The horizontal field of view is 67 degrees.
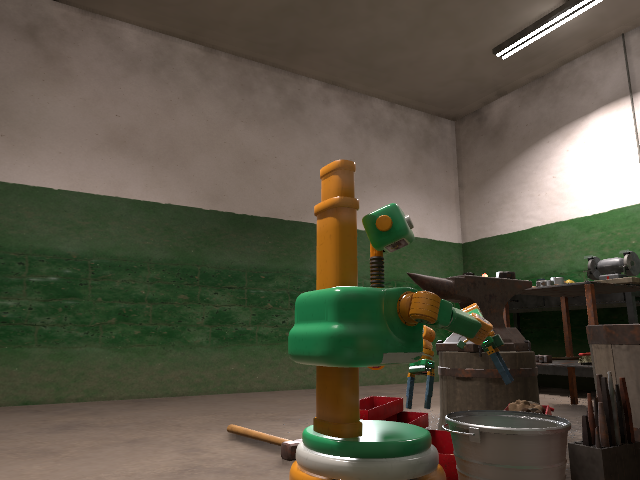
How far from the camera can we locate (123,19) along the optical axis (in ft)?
13.535

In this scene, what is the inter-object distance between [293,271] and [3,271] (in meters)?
2.279

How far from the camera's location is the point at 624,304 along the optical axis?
3717 millimetres

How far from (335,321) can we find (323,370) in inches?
6.90

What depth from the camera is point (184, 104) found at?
430.3cm

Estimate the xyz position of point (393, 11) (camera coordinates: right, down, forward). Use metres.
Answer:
(0.608, -1.889, 4.025)

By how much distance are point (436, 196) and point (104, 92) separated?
361.5 cm

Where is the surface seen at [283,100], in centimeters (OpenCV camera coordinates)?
(-36.2, -138.5, 483.3)

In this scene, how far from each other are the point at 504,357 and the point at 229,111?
10.849 ft

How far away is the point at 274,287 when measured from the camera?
443.6 centimetres

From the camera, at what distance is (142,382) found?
373.6 cm

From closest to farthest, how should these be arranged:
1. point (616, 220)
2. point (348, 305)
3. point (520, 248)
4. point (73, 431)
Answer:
point (348, 305) < point (73, 431) < point (616, 220) < point (520, 248)

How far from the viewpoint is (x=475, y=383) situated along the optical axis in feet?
7.384

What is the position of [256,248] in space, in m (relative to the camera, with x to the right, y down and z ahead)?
(-0.575, 0.077, 4.410)

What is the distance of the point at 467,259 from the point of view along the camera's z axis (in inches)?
222.24

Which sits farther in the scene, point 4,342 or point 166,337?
point 166,337

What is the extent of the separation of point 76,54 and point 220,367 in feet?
9.170

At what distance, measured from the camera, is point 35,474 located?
64.38 inches

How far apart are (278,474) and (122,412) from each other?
178.6 cm

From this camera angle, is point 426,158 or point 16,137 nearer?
point 16,137

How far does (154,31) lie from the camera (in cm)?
428.0

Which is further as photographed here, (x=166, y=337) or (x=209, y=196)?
(x=209, y=196)

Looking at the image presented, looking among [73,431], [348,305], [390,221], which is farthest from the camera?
[73,431]
